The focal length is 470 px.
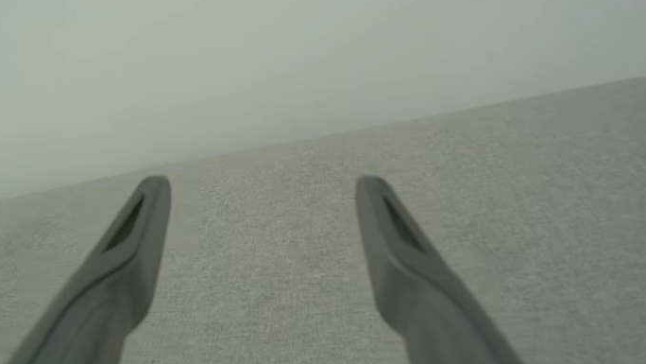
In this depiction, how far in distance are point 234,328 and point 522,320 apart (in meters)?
0.16

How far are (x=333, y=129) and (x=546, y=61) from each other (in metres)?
0.28

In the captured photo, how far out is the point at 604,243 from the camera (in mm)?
291

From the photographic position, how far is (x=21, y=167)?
2.400 feet

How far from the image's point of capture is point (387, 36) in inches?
23.70

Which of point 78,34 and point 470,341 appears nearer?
point 470,341

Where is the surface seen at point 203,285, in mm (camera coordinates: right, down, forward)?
(-84, 72, 320)

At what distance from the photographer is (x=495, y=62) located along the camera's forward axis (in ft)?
2.03

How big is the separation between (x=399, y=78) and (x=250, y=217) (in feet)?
1.13

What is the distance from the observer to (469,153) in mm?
394

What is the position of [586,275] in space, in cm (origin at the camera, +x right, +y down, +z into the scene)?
(14.3, 5.1, 27.4)

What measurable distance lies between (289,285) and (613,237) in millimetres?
194

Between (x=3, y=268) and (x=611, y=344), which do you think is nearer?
(x=611, y=344)

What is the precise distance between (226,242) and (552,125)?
0.939 feet

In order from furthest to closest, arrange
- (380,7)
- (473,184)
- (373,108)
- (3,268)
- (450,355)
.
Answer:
(373,108)
(380,7)
(3,268)
(473,184)
(450,355)

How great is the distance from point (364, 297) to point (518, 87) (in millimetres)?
460

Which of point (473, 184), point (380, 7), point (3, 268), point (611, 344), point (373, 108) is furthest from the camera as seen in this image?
point (373, 108)

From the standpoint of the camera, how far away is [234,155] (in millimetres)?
501

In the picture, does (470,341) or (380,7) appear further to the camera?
(380,7)

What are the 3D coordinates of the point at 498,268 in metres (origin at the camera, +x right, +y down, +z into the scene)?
(0.101, 0.050, 0.287)

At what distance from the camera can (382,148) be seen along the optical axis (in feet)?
1.42

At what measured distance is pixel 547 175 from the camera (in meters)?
0.35

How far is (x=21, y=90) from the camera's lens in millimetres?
652
